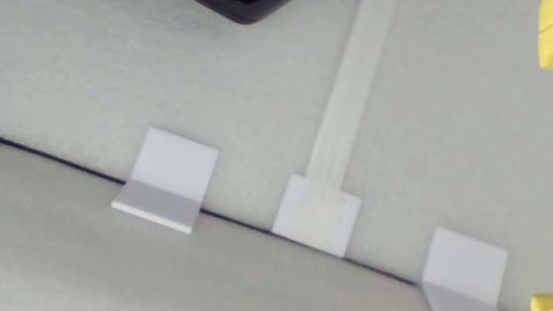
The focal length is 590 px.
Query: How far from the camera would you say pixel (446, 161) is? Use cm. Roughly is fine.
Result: approximately 62 centimetres
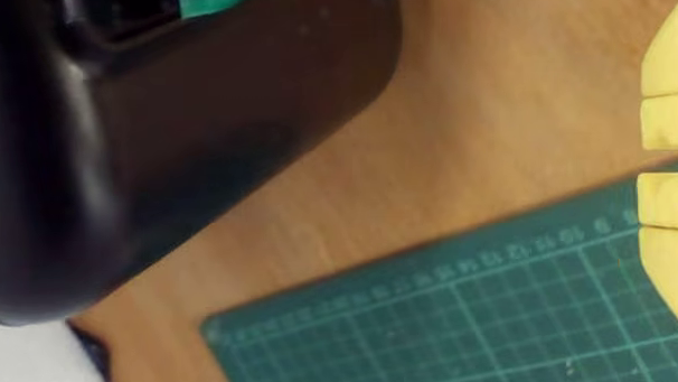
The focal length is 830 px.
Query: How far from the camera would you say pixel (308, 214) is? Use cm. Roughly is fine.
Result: approximately 54 centimetres
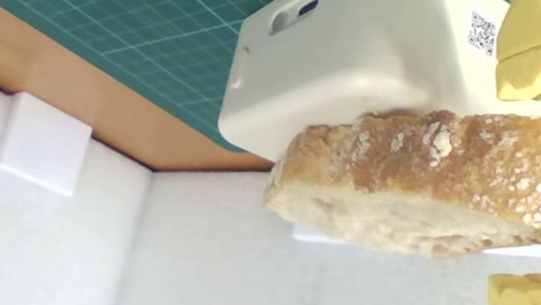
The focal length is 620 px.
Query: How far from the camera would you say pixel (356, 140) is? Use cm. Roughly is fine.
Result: approximately 25 centimetres
